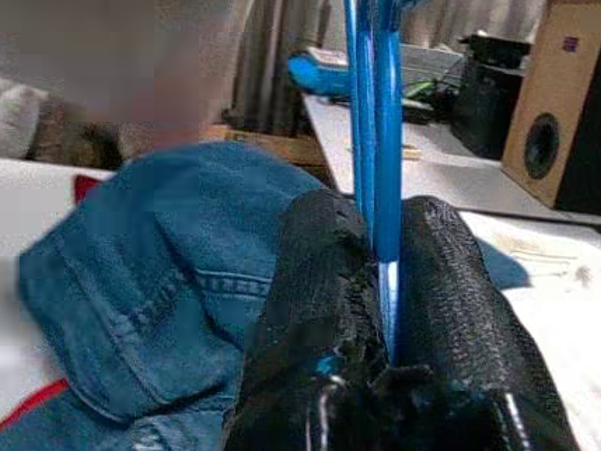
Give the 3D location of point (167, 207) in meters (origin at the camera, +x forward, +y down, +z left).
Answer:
(0.321, -0.010, 0.074)

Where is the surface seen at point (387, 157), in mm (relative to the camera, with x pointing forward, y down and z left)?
(77, -9, -12)

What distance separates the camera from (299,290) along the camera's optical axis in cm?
6.8

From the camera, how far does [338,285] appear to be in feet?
0.217

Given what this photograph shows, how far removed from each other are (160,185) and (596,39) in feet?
2.462

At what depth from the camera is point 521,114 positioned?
3.283 feet

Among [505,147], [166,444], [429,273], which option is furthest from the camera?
[505,147]

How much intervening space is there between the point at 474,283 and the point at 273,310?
24 mm

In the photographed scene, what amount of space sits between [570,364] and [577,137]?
688 millimetres

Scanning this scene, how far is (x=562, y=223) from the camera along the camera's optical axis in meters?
0.846

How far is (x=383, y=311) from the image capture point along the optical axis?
71 mm

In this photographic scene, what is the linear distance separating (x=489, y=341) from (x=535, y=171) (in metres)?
0.955

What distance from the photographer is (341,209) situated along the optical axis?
83 millimetres

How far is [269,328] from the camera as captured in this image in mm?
66

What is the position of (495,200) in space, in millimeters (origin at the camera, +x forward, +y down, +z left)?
(875, -38, -307)

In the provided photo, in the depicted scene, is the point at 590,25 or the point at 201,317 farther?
the point at 590,25

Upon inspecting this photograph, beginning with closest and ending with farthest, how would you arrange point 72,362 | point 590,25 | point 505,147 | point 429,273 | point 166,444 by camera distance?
point 429,273
point 166,444
point 72,362
point 590,25
point 505,147

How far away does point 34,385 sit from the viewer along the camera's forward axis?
0.350m

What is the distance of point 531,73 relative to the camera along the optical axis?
3.203 feet

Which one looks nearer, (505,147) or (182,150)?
(182,150)

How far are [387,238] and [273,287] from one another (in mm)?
17

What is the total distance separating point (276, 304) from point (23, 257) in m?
0.300

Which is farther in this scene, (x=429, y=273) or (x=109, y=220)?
(x=109, y=220)
